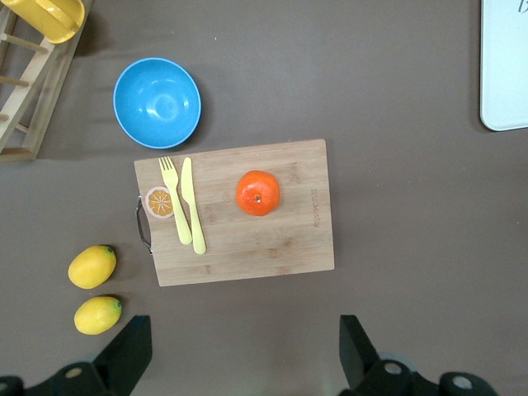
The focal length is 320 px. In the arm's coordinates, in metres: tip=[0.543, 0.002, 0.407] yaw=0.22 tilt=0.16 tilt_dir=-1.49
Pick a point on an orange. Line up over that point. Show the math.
Orange: at (257, 189)
Where the gripper would land: (264, 186)
Offset right in the image ≈ -0.011 m
Offset up in the image ≈ -0.003 m
Image right, in the arm's axes = (cos(yaw), sin(yaw)) = (cos(0.22), sin(0.22)) = (0.976, 0.218)
Image up, in the arm's axes = (-sin(yaw), cos(yaw)) = (-0.218, 0.976)
Move = offset right × image right + offset up × image up = -0.011 × (0.976, 0.218) + (-0.003) × (-0.218, 0.976) = (-0.010, -0.005) m
New position = tip + move = (0.543, 0.002) + (-0.010, -0.005) = (0.533, -0.003) m
Length of the move = √((-0.010)² + (-0.005)²) = 0.011 m
Already lined up (within 0.02 m)? 0.011 < 0.02, so yes
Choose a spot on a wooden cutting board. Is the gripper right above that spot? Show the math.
Wooden cutting board: at (286, 241)
Where the gripper would land: (264, 186)
Offset right in the image ≈ 0.036 m
Offset up in the image ≈ -0.109 m
Image right, in the arm's axes = (cos(yaw), sin(yaw)) = (cos(0.22), sin(0.22)) = (0.976, 0.218)
Image up, in the arm's axes = (-sin(yaw), cos(yaw)) = (-0.218, 0.976)
Move = offset right × image right + offset up × image up = 0.036 × (0.976, 0.218) + (-0.109) × (-0.218, 0.976) = (0.059, -0.099) m
New position = tip + move = (0.543, 0.002) + (0.059, -0.099) = (0.602, -0.097) m
Length of the move = √(0.059² + (-0.099)²) = 0.115 m
Lined up (within 0.02 m)? 0.115 ≥ 0.02, so no
